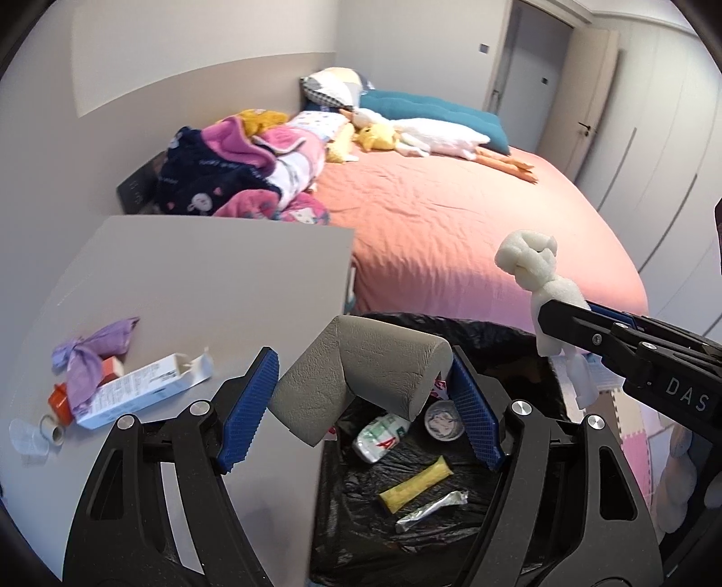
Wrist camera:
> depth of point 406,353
I'd estimate 9.6 cm.
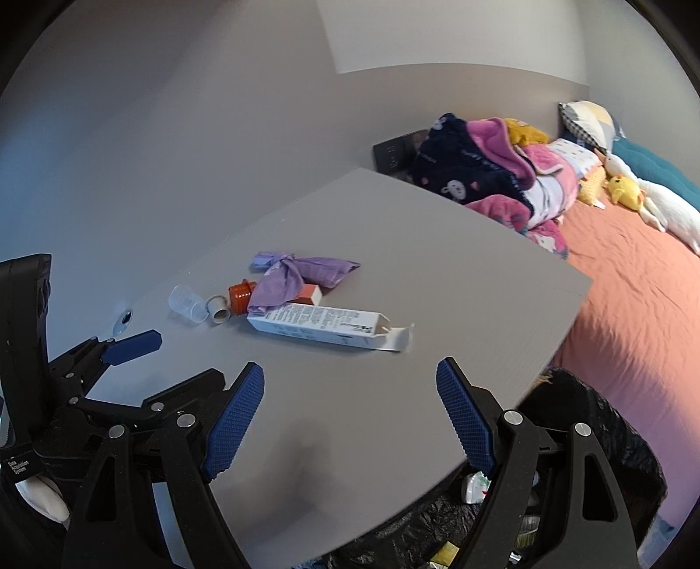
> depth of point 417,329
I'd estimate 25.4 cm.
